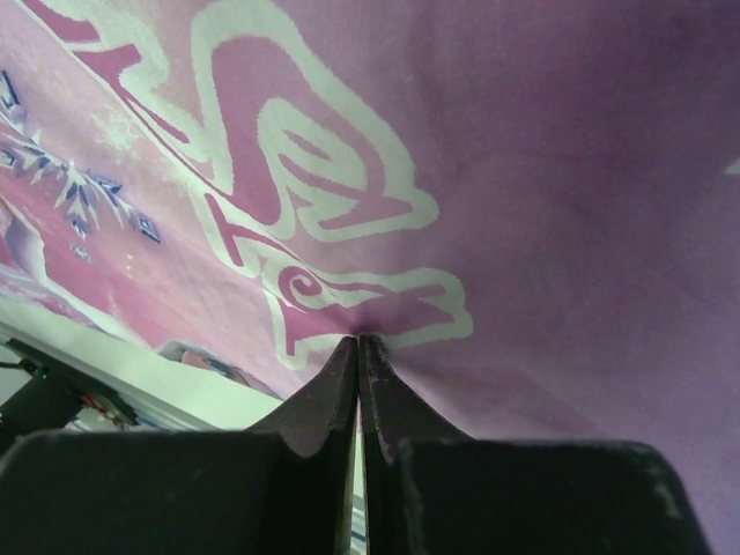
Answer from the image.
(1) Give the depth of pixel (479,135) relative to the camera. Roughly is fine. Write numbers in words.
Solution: eight centimetres
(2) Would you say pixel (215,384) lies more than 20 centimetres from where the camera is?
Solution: yes
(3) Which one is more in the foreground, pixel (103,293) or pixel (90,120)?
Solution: pixel (90,120)
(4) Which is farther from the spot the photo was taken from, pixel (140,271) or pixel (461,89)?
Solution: pixel (140,271)
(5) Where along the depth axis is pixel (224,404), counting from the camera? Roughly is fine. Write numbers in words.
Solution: twenty-nine centimetres
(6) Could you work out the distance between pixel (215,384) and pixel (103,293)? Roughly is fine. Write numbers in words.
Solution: eight centimetres
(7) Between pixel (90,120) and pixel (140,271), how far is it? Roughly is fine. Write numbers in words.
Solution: seven centimetres
